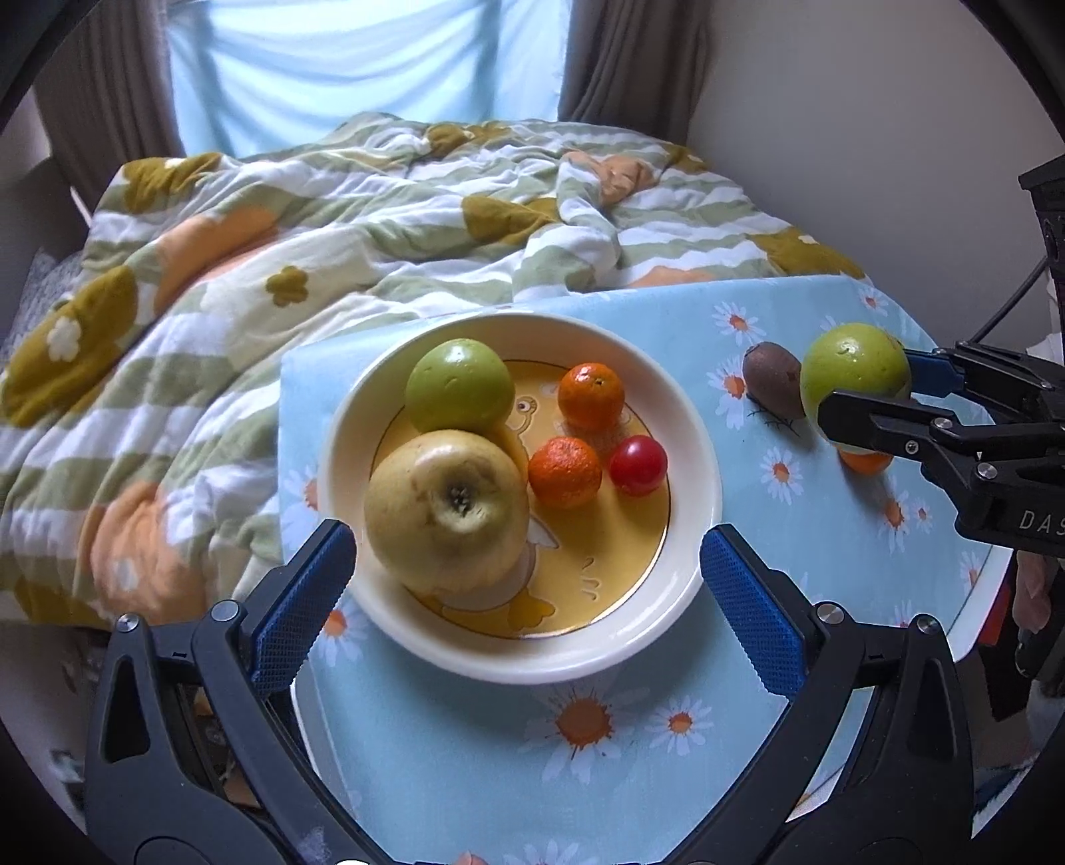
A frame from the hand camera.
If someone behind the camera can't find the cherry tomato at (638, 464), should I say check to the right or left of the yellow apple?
right

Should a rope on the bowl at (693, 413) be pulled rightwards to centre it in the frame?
no

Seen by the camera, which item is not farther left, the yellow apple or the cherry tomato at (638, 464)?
the cherry tomato

